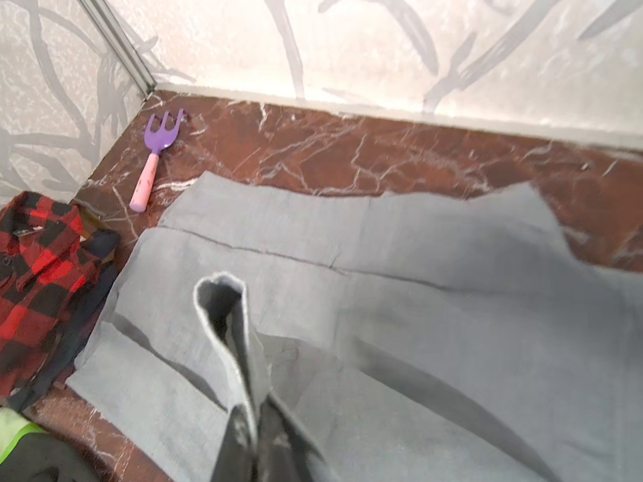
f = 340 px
<question>Give the depth of pixel (39, 39) relative to the camera.</question>
<answer>Roughly 19.8 in from the viewpoint.</answer>
<question>How far into the scene is pixel (95, 382), counting from the camera?</question>
<answer>I'd say 15.0 in.</answer>
<question>I need to know which is nearer the camera, pixel (564, 333) or pixel (314, 85).</question>
<answer>That would be pixel (564, 333).</answer>
<question>Camera distance of pixel (26, 418)?</question>
<answer>The camera is 15.0 in from pixel (26, 418).</answer>
<question>How far away does pixel (24, 242) sit from the point where this was shot?</question>
<answer>I'd say 16.6 in.</answer>
<question>Distance, pixel (26, 418) to pixel (24, 242)?</question>
<answer>About 8.8 in apart.</answer>
<question>How long would a straight line from pixel (564, 333) to pixel (314, 85) be?</question>
<answer>approx 17.1 in</answer>
